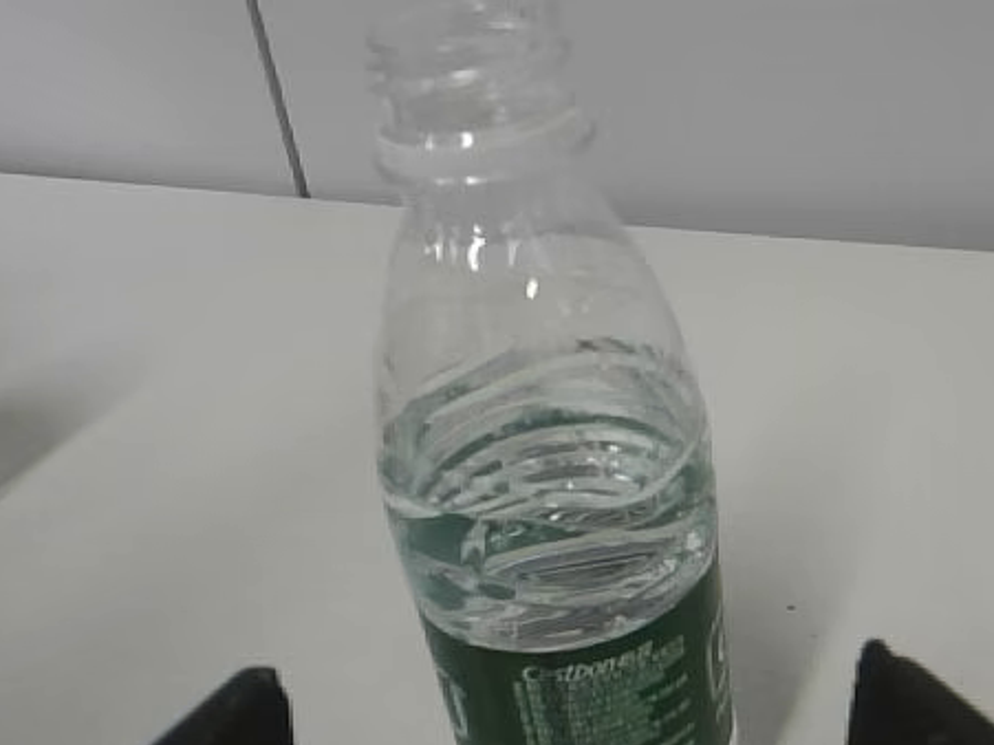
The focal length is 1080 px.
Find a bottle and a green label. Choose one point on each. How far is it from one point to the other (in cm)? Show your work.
Bottle: pixel (543, 419), depth ≈ 18.1 cm
Green label: pixel (587, 743), depth ≈ 20.1 cm
Offset in the image plane ≈ 5.9 cm
Depth offset = 20.1 - 18.1 = 2.0 cm
Distance = √(offset in the image plane² + depth offset²) = √(5.9² + 2.0²) = 6.2 cm
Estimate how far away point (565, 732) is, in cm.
19.9
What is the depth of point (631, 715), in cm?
19.9
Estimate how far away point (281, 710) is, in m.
0.12
